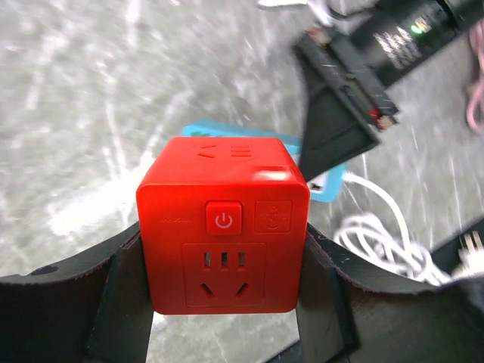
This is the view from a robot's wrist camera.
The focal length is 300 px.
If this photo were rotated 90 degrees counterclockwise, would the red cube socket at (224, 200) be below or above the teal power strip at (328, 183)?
Below
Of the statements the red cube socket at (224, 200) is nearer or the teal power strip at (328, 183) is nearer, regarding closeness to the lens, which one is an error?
The teal power strip is nearer
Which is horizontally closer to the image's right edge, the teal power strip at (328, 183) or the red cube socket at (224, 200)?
The teal power strip
